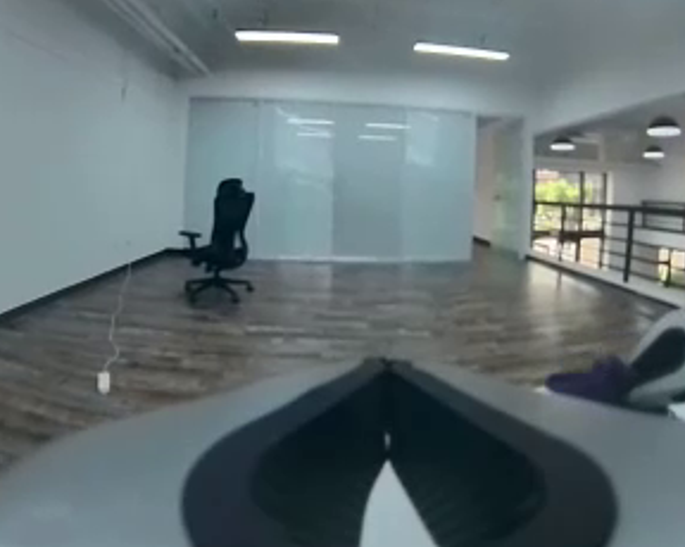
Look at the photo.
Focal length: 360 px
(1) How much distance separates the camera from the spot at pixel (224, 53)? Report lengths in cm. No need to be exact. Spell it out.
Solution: four hundred twelve centimetres
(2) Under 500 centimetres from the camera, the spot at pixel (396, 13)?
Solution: yes
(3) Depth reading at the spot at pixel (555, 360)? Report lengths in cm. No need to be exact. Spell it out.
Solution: two hundred six centimetres
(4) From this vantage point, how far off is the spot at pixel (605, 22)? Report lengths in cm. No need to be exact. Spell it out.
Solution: two hundred eighty-five centimetres
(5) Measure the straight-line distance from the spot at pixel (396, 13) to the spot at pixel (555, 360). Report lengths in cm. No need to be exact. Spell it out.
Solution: four hundred twenty-two centimetres
